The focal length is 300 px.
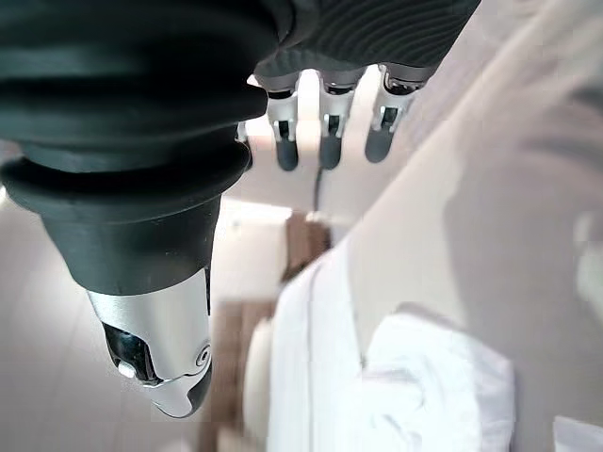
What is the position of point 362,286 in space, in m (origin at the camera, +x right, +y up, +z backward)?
(0.170, -0.112, -0.695)

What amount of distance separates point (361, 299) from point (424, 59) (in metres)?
0.639

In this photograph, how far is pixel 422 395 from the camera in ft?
1.442

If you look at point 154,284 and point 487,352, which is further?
point 487,352

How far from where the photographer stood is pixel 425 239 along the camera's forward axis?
1.664 ft

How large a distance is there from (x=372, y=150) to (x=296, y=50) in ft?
0.346

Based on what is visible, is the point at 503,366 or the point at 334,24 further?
the point at 503,366

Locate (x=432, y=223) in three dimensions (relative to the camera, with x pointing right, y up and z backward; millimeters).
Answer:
(239, 25, -499)

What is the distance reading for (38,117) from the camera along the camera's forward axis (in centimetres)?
4.5

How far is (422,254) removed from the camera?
505 millimetres

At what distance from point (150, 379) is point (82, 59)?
72 millimetres

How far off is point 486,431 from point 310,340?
2.226ft

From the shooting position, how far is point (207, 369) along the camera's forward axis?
0.291 ft

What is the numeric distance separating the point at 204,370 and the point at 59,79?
76 mm

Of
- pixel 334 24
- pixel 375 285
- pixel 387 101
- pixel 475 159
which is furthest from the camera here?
pixel 375 285

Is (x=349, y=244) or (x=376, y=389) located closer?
(x=376, y=389)

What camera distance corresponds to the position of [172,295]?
2.63 inches

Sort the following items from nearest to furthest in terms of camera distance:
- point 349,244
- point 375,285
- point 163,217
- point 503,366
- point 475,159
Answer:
point 163,217 < point 503,366 < point 475,159 < point 375,285 < point 349,244

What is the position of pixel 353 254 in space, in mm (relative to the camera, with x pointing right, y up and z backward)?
(167, -41, -771)

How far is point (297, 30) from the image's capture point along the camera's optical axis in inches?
2.90

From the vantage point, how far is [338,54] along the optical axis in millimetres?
89

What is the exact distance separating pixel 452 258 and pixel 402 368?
0.196m

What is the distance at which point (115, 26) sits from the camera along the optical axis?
0.137 ft
